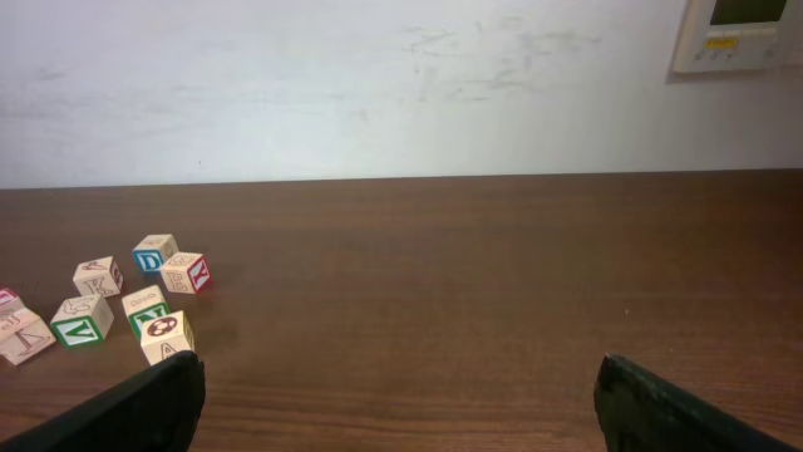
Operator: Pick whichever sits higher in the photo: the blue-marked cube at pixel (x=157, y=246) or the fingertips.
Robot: the blue-marked cube at pixel (x=157, y=246)
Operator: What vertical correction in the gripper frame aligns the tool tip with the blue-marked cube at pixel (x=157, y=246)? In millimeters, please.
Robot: 128 millimeters down
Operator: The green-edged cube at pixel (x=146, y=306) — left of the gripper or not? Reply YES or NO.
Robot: YES
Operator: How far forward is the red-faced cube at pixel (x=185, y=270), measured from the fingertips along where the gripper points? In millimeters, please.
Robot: 262 millimeters
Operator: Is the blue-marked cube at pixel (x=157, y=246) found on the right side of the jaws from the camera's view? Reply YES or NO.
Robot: NO
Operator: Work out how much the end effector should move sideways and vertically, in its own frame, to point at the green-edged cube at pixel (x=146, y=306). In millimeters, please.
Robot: 215 millimeters to the left, 135 millimeters down
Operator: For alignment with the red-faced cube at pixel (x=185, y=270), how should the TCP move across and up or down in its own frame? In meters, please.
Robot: 0.206 meters to the left, 0.131 meters down
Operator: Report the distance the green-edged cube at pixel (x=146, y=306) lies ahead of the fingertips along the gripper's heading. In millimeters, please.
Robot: 209 millimeters
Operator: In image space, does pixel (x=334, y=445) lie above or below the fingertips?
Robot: below
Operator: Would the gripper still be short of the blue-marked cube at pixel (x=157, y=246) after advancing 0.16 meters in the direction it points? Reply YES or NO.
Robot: YES
